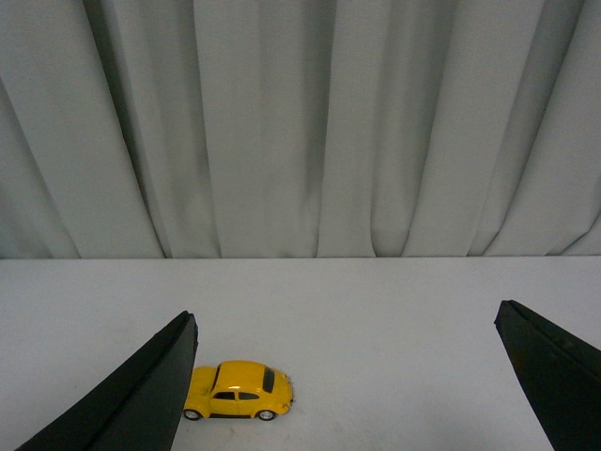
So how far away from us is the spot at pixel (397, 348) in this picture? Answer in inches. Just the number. 16.5
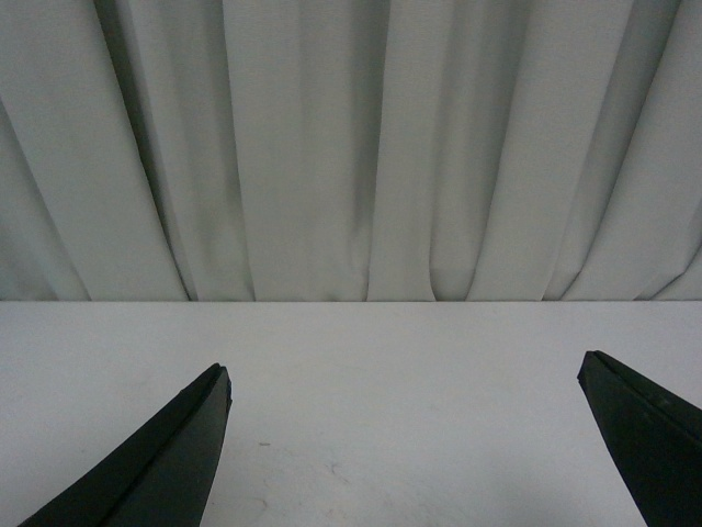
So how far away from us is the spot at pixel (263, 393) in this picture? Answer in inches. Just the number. 17.1
